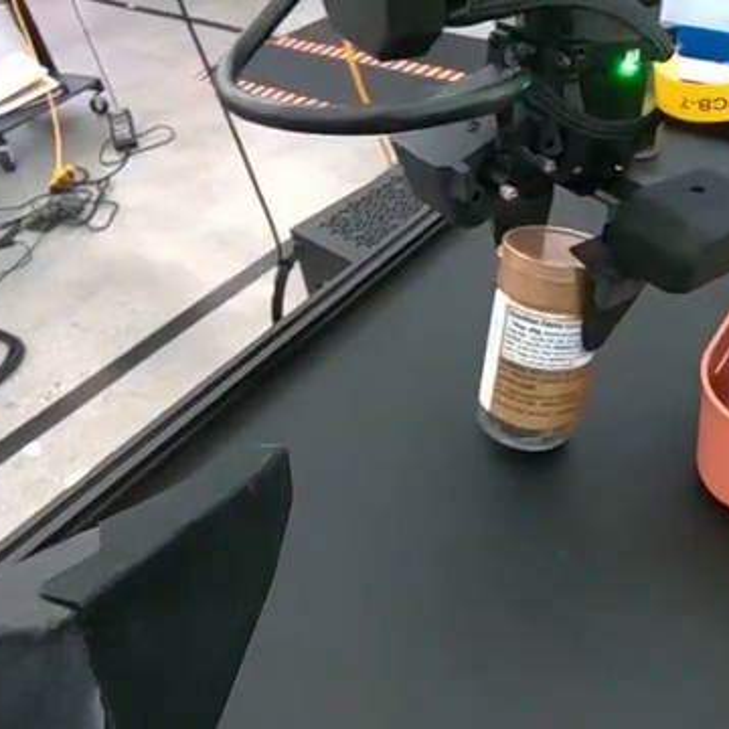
How much further along its pointing direction must the tool tip go to reach the level of the tan-lidded spice jar?
8.7 inches in the pointing direction.
Checking alignment with the tan-lidded spice jar: does the arm go left or right?
The answer is right.
